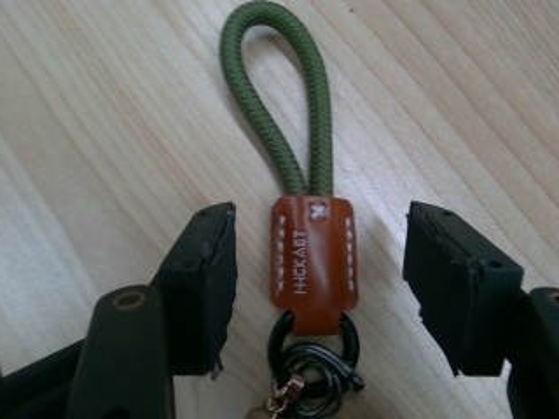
the keychain at (x=313, y=262) camera distance: 107 millimeters
range to pixel (x=18, y=32): 130 millimeters
pixel (x=486, y=288) distance from lens: 67 millimeters
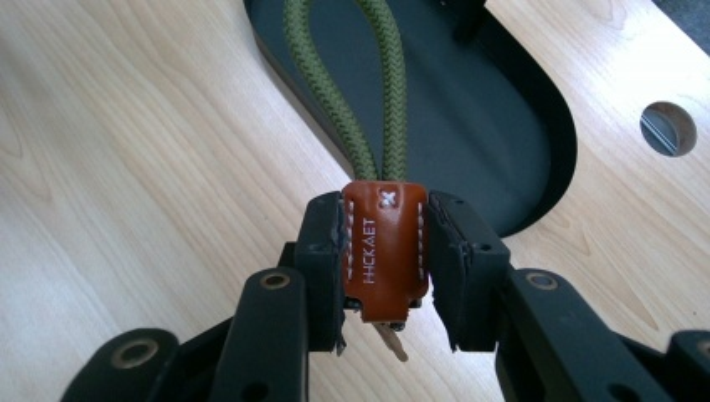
the leather key fob at (x=382, y=252) camera distance: 96 millimeters
range to pixel (x=543, y=54): 306 millimeters
pixel (x=253, y=255) distance from lens: 256 millimeters
